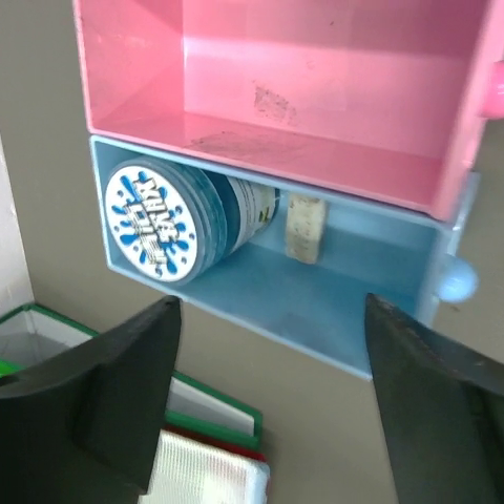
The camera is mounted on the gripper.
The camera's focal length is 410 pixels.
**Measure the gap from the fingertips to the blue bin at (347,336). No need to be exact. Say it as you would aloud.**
five centimetres

